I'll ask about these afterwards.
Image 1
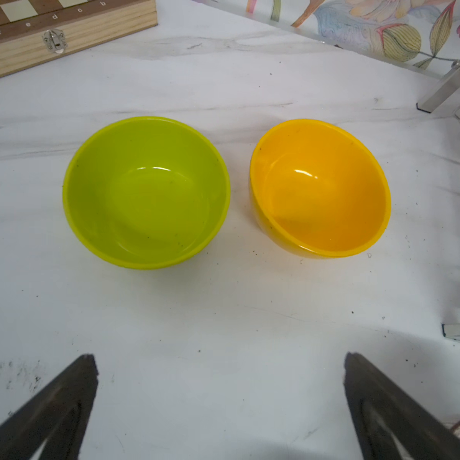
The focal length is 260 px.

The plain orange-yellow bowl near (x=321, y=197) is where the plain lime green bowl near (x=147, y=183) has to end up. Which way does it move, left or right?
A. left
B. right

B

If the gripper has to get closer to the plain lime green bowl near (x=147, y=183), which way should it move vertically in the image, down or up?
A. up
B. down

A

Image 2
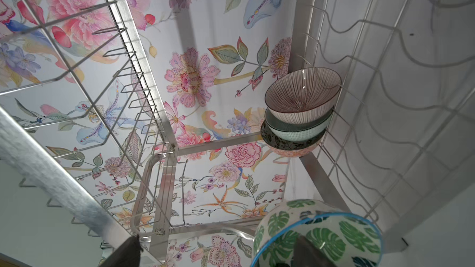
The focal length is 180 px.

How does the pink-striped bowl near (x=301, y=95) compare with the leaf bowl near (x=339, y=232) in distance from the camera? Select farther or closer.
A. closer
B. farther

B

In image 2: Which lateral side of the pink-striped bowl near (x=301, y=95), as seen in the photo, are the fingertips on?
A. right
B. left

B

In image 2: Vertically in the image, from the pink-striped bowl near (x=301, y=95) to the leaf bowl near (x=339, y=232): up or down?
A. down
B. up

A

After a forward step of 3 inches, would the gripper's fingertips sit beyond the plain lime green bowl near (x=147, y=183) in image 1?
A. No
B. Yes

A

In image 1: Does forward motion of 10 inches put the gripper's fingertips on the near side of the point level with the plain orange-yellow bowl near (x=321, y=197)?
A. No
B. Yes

A

